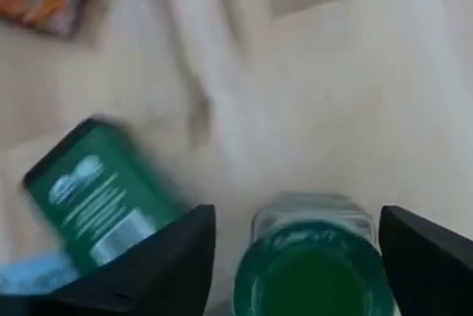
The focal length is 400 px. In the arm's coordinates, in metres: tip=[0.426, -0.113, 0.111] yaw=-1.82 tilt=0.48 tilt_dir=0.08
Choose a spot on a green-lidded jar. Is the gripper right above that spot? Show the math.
Green-lidded jar: pixel (312, 294)
Where the gripper would land: (294, 228)
Error right in the picture: about 0.004 m
Error up in the picture: about -0.016 m
Picture right, in the arm's axes = (cos(yaw), sin(yaw)) = (cos(-1.82), sin(-1.82)) = (-0.247, -0.969)
Picture up, in the arm's axes = (-sin(yaw), cos(yaw)) = (0.969, -0.247)
Move = error right * picture right + error up * picture up = 0.004 * (-0.247, -0.969) + (-0.016) * (0.969, -0.247) = (-0.016, 0.000) m
Target = tip + move = (0.426, -0.113) + (-0.016, 0.000) = (0.410, -0.113) m
Distance to move = sqrt((-0.016)^2 + 0.000^2) = 0.016 m
Lined up (within 0.02 m)? 0.016 < 0.02, so yes
